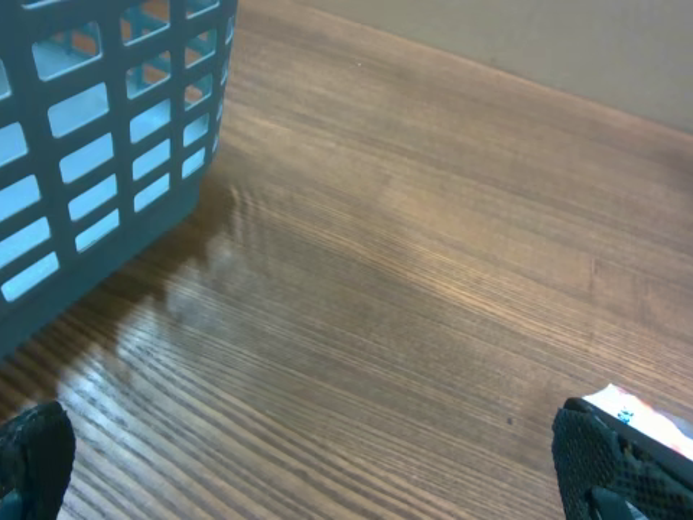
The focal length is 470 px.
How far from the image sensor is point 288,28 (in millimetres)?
530

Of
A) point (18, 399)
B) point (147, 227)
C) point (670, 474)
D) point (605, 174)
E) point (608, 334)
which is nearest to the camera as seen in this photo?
point (670, 474)

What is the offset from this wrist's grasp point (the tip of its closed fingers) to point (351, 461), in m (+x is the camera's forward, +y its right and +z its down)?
(0.128, 0.009, 0.062)

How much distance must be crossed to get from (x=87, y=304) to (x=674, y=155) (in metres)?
0.547

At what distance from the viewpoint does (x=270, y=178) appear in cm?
35.0

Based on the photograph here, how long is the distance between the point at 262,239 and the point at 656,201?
0.350m

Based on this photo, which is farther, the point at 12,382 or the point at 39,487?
the point at 12,382

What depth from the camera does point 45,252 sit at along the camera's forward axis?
190 millimetres

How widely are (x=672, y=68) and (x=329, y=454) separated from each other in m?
0.528

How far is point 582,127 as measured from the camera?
49.6cm

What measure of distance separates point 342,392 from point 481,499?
82 millimetres

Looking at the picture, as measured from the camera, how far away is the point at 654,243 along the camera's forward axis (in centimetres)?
38.5

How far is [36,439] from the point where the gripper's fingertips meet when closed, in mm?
51

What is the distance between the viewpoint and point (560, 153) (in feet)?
1.485

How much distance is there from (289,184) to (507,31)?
0.348 m

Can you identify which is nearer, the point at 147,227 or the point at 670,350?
the point at 147,227

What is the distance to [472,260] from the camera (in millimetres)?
332

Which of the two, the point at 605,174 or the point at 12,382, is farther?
the point at 605,174

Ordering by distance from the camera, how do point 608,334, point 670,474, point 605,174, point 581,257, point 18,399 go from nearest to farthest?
point 670,474 → point 18,399 → point 608,334 → point 581,257 → point 605,174

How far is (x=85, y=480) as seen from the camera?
7.60 inches

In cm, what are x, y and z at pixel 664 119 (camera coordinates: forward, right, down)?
(53.4, 34.9, -15.5)

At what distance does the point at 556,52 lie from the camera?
0.528 m

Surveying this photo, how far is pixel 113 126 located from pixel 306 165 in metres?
0.196

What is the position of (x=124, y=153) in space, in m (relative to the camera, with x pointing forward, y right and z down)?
(0.200, -0.098, -0.047)

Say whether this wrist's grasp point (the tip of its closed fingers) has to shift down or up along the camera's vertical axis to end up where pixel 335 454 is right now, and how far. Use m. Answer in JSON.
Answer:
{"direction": "down", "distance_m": 0.059}

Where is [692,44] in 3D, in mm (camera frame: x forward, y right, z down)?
(482, 341, -214)

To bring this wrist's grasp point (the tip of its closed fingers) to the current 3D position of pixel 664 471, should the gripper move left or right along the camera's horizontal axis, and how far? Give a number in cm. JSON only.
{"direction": "right", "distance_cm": 5.3}
